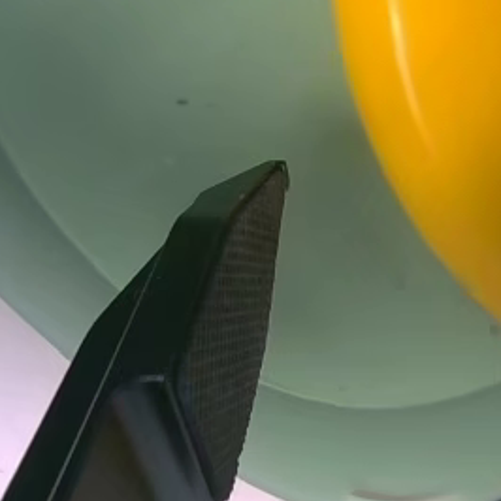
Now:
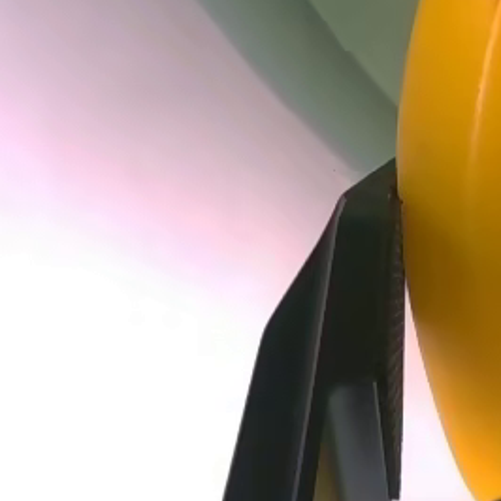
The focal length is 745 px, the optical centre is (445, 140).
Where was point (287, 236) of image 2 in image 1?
out of view
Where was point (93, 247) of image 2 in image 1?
out of view
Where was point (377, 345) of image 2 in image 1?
on the gripper
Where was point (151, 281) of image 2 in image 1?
out of view
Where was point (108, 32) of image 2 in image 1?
out of view
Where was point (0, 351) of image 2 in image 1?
out of view
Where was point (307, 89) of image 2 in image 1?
[31, 264]
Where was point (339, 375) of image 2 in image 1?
on the gripper
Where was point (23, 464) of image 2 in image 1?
out of view
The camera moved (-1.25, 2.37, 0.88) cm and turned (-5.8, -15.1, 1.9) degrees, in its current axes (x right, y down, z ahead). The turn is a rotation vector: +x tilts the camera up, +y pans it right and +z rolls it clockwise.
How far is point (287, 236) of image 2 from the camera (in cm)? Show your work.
Same point in image 1: out of view, so can't triangulate
Estimated depth ≈ 18.1 cm
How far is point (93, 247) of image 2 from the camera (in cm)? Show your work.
Same point in image 1: out of view, so can't triangulate
Estimated depth ≈ 18.4 cm
